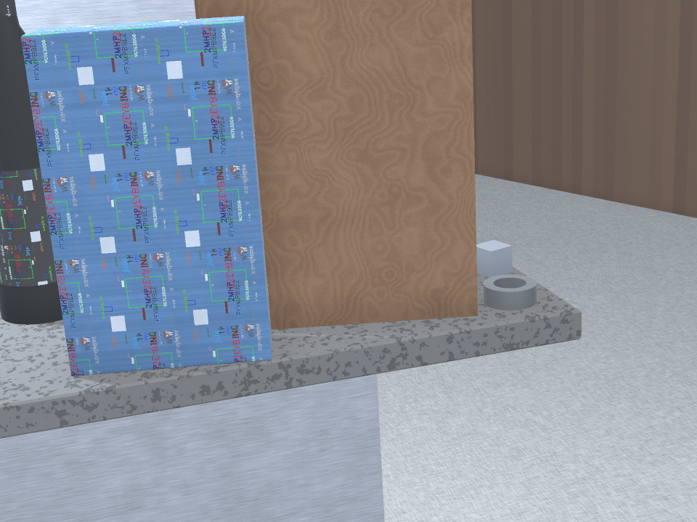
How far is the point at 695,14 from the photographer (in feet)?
14.363

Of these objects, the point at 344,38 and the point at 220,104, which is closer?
the point at 220,104

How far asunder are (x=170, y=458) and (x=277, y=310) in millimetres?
803

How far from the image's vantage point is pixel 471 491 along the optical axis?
8.197ft

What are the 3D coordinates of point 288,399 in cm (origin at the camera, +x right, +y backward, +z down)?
(-9.9, -172.7, 22.9)

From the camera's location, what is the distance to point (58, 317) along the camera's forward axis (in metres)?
1.038

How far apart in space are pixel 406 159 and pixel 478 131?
470.5 centimetres

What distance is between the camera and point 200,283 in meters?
0.885

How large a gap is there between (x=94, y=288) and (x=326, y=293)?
0.215m

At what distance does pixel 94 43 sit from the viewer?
82.0 centimetres

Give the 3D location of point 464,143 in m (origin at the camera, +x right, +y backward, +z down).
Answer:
(0.104, -0.936, -0.105)

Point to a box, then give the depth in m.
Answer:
[152, 192], 0.859 m

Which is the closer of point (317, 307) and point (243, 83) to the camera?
point (243, 83)

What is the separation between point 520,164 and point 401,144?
14.888 feet

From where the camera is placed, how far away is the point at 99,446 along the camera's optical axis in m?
1.657

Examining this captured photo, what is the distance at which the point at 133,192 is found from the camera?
0.858 meters

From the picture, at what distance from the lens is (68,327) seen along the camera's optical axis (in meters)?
0.888

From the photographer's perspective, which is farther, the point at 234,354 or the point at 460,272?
the point at 460,272
